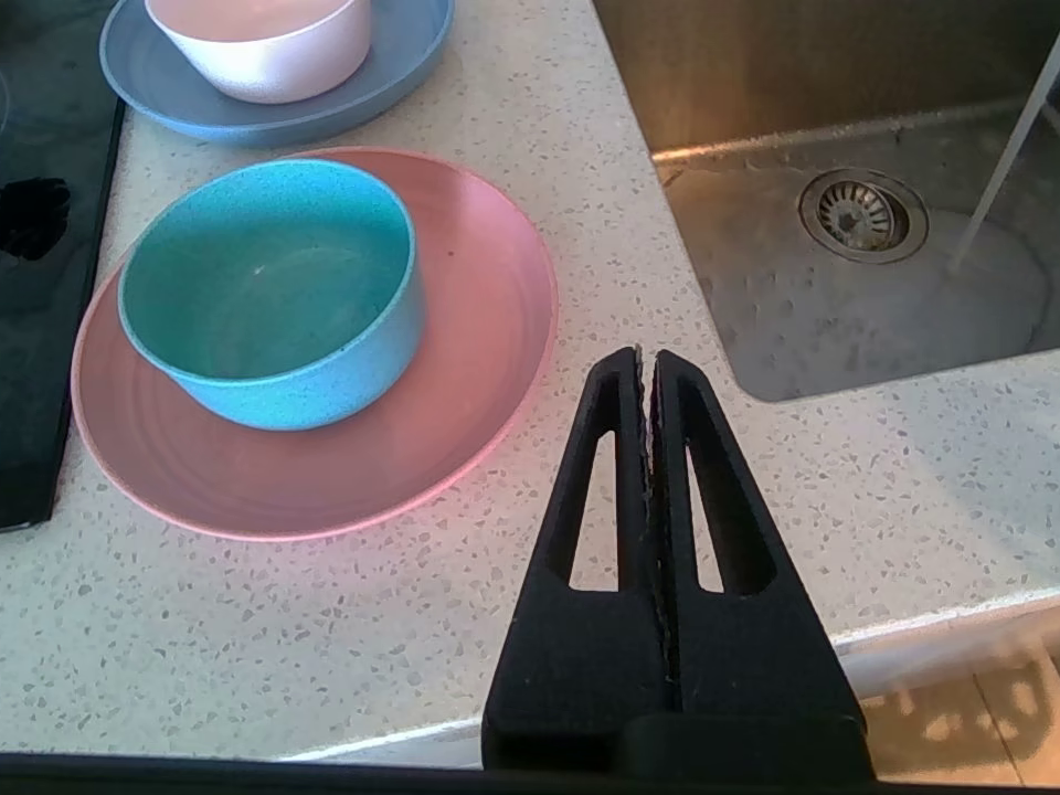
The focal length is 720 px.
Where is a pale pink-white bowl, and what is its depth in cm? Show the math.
Location: (274, 51)
Opposite edges: (181, 51), (368, 51)
Apparent size = 368 − 181 = 187 px
Physical size ≈ 9.6 cm
Distance from the camera = focal length × physical size ÷ apparent size = 720 × 9.6 ÷ 187 = 37.0 cm
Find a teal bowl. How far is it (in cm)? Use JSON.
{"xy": [269, 279], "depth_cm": 33.2}
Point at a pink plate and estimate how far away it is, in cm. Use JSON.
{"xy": [244, 484], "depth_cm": 29.3}
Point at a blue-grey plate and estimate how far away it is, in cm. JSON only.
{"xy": [151, 75], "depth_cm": 39.9}
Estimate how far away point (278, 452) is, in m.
0.302
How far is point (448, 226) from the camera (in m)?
0.353
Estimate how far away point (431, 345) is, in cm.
32.5
